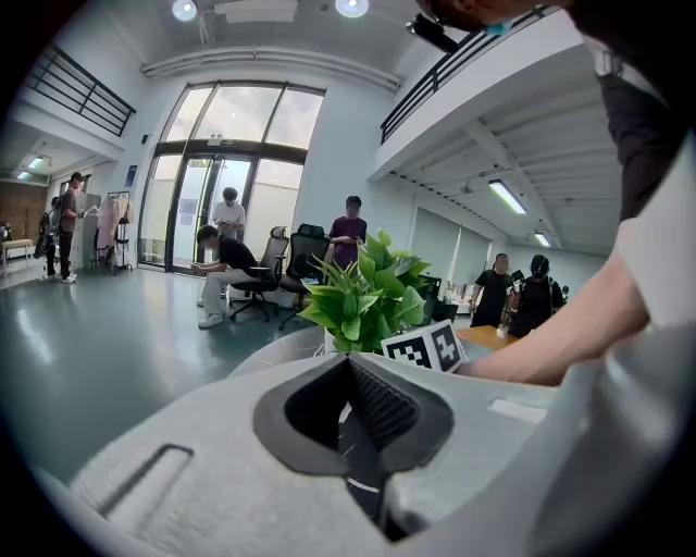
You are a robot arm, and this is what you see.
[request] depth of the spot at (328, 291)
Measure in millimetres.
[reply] About 256 millimetres.
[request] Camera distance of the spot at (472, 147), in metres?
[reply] Its depth is about 1.482 metres.
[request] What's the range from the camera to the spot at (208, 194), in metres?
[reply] The depth is 2.340 metres.
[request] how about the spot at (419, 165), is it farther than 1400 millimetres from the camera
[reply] yes
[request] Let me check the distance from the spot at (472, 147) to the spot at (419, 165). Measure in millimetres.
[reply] Close to 998 millimetres.
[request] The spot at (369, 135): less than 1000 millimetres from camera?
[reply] no
